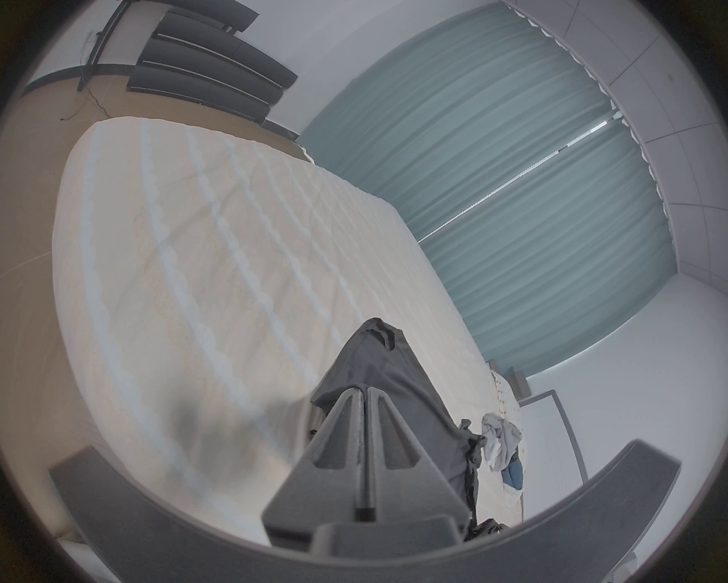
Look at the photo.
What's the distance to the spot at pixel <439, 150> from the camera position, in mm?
Close to 1296mm.
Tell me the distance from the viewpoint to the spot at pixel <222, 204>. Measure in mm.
Close to 209mm.
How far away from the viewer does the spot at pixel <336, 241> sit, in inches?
Estimated at 15.7in.
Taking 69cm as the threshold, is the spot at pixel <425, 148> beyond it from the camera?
yep
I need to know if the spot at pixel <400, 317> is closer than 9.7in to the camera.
nope
